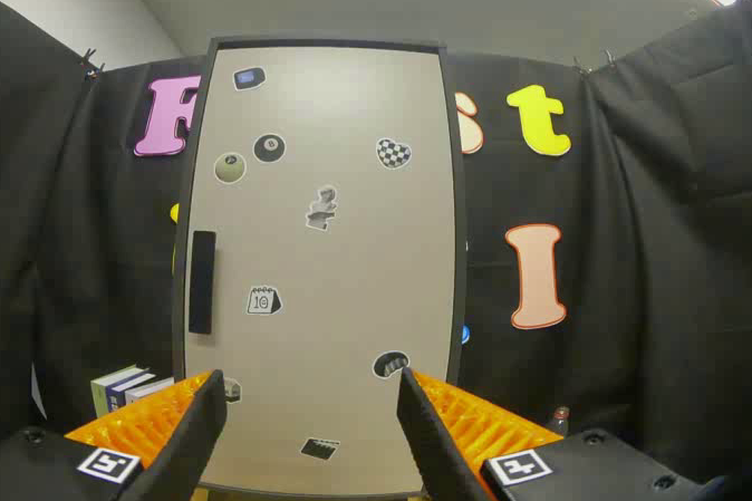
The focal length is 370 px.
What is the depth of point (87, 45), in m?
1.37
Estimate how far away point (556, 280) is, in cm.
82.8
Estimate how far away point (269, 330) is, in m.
0.45
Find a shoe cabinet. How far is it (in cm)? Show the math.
Location: (326, 260)
Opposite edges: (179, 271), (462, 282)
Apparent span = √((462 − 179)² + (282 − 271)²) = 283 px
Real span ≈ 37.3 cm
Depth = focal length × real span ÷ apparent span = 370 × 37.3 ÷ 283 = 48.8 cm
